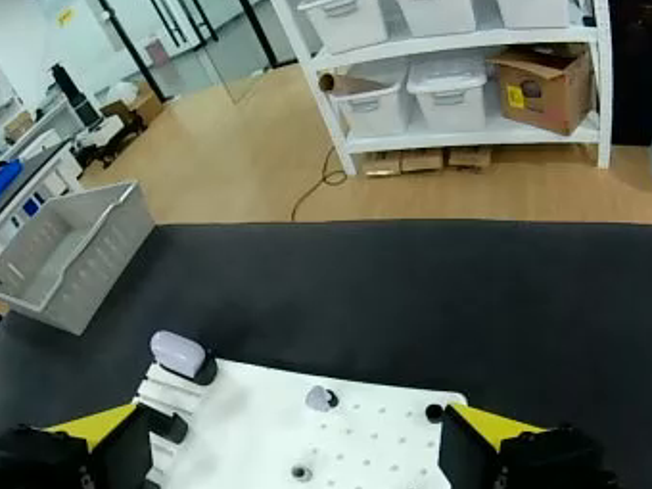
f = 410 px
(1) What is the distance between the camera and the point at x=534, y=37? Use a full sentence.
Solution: From the look of it, the point at x=534, y=37 is 1.10 m from the camera.
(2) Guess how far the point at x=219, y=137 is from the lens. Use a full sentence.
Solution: Along the camera's viewing axis, the point at x=219, y=137 is 2.76 m out.
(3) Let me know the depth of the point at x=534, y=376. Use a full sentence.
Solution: Along the camera's viewing axis, the point at x=534, y=376 is 0.25 m out.
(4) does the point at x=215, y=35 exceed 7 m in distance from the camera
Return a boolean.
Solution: False
